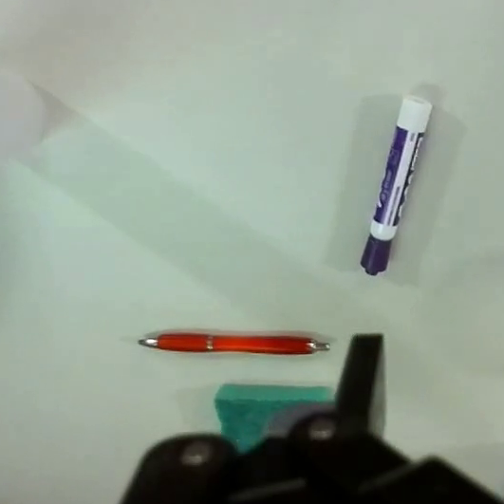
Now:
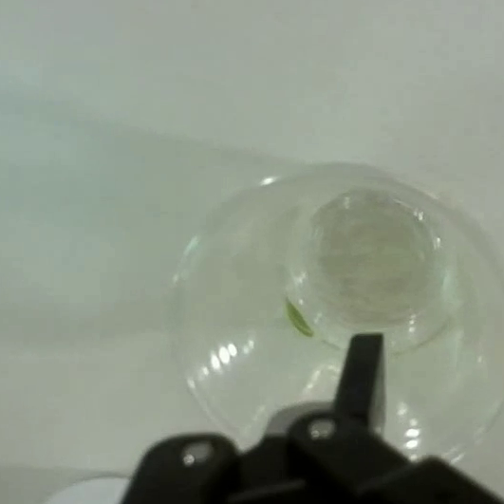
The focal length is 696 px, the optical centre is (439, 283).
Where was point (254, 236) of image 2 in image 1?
out of view
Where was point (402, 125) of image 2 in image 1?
out of view
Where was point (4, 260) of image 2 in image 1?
out of view
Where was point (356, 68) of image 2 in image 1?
out of view
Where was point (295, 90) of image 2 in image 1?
out of view
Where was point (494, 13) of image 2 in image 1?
out of view
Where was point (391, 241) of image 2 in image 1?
out of view
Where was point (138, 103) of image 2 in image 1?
out of view
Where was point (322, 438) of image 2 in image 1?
on the gripper
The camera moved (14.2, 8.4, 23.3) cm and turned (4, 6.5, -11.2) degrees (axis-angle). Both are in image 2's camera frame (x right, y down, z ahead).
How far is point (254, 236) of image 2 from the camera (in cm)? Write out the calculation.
Match in image 1: out of view, so can't triangulate
Estimated depth ≈ 25.8 cm
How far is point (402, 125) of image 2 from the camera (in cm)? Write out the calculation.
Match in image 1: out of view, so can't triangulate
Estimated depth ≈ 24.3 cm
